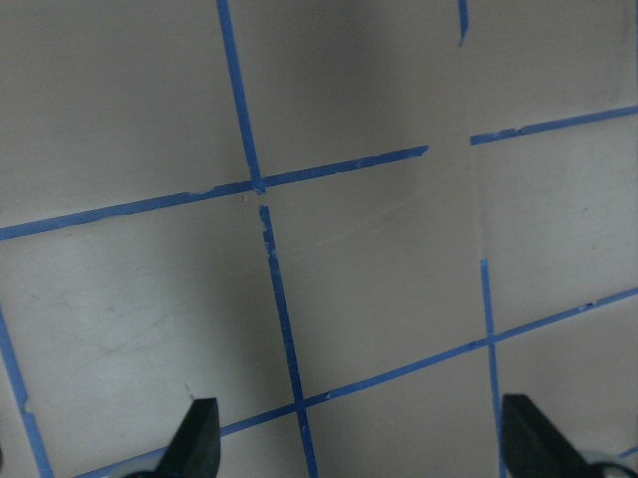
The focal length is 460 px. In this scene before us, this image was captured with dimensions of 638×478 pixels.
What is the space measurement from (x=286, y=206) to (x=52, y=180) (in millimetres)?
202

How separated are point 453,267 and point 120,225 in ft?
1.198

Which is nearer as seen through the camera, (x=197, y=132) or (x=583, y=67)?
(x=197, y=132)

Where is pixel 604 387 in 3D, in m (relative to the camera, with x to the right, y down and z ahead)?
(0.408, 0.218, 0.667)

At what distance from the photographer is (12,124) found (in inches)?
14.17

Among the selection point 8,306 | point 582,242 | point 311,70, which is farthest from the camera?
point 582,242

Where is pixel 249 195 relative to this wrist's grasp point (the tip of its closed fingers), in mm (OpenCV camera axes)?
(-82, -99, 280)

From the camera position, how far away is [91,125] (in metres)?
0.381

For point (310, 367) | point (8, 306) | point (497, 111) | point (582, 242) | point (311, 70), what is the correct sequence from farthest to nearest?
point (582, 242) → point (497, 111) → point (310, 367) → point (311, 70) → point (8, 306)

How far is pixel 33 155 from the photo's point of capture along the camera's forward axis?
368mm

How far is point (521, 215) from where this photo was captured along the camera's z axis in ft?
1.898

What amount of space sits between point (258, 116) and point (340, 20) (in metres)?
0.125

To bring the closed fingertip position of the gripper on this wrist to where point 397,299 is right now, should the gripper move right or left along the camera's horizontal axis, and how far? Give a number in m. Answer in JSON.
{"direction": "right", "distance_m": 0.072}

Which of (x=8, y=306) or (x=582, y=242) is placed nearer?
(x=8, y=306)

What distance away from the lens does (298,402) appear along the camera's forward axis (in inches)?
19.40

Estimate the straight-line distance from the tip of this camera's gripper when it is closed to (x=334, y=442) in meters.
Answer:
0.397

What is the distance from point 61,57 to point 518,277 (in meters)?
0.550

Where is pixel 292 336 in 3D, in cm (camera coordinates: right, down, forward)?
(-3.2, 10.2, 47.9)

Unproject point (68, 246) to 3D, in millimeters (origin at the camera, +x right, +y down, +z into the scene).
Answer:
(-215, 7, 388)

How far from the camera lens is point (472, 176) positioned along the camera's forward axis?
0.541 meters

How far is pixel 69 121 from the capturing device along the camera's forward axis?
375 millimetres

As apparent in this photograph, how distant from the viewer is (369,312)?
1.676 ft

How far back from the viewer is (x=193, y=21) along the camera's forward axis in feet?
1.308

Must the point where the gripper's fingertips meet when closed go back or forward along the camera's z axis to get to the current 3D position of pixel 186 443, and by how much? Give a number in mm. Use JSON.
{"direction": "back", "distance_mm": 42}

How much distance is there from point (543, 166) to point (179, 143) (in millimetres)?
433

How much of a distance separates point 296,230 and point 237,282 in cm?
7.7

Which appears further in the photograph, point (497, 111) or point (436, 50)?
point (497, 111)
